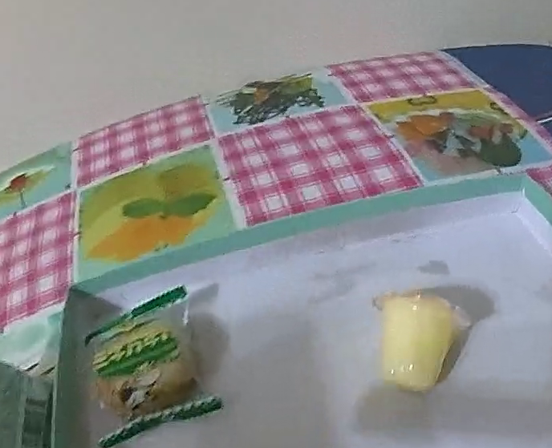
Query: Which is farther out, pixel (344, 339) or pixel (223, 244)?
Result: Pixel (223, 244).
Query: what depth is pixel (348, 342) at
Result: ~24.4cm.
Query: distance from camera to pixel (359, 245)?
Result: ~29.3cm.
Query: What is the direct line distance between pixel (344, 339) and pixel (270, 312)?
Result: ~4.4cm.
Query: I want to know how far pixel (270, 312) is from the camera.
Result: ~26.7cm.
Query: What depth does the camera see pixel (480, 304) at?
Result: ~25.0cm.
Query: Along the viewing direction, how far away is pixel (346, 312)?
Result: ~25.9cm.
Query: Report the point-to-point distance between pixel (348, 342) and pixel (480, 304).
Result: ~7.7cm.
